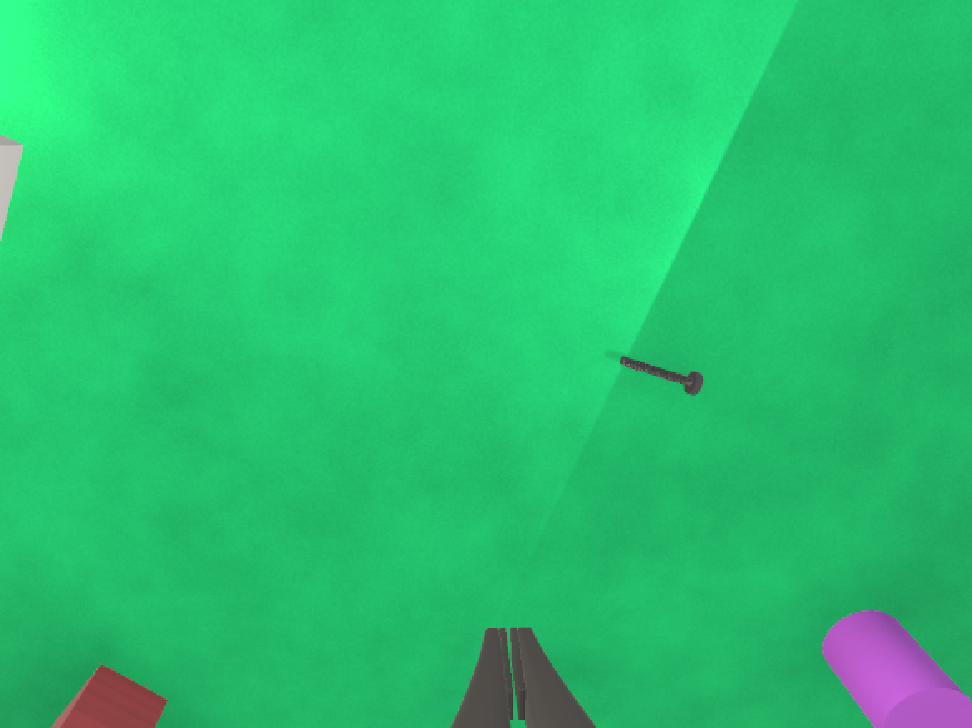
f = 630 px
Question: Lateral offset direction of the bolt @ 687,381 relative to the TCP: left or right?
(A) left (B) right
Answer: (B)

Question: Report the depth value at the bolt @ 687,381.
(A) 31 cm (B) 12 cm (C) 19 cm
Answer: (C)

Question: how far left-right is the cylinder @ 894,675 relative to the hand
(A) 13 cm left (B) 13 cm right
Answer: (B)

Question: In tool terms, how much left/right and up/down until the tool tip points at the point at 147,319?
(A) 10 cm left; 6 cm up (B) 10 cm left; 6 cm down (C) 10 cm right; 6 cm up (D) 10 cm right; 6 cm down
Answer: (A)

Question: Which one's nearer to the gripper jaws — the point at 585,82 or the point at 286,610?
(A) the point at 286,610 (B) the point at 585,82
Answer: (A)

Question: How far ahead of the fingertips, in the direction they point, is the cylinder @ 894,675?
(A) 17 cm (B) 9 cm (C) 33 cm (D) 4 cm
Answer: (D)

